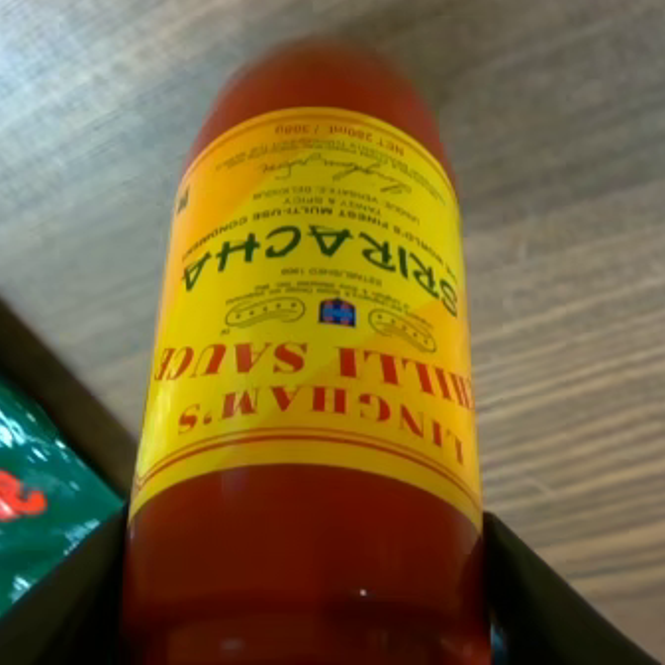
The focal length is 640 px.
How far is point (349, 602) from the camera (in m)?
0.067
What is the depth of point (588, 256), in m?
0.196
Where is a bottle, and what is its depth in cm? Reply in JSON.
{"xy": [305, 555], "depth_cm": 6.9}
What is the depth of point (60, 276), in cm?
23.4
